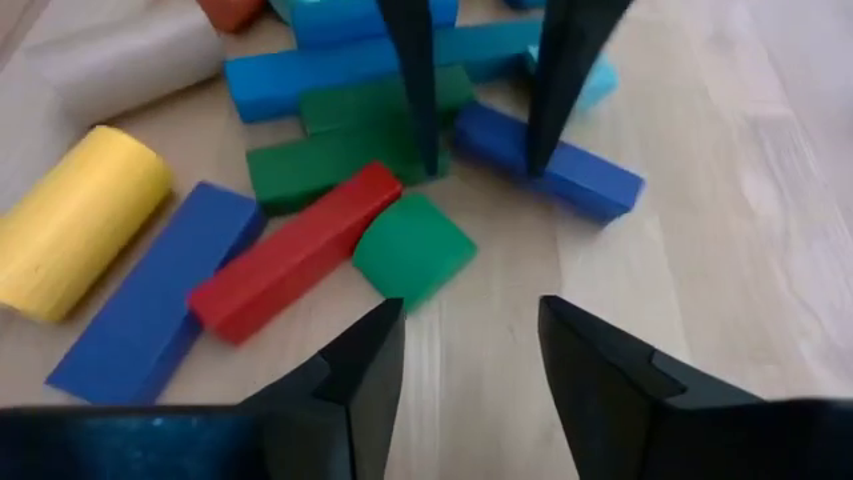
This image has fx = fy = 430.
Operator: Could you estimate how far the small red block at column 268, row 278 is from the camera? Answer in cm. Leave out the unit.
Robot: 13.1
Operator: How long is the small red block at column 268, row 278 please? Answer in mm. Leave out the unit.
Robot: 75
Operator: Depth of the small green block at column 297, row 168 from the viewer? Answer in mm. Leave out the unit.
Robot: 160
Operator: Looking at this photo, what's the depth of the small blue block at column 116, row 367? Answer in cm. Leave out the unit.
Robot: 12.2
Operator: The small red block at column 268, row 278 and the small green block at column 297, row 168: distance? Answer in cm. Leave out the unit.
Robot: 4.8
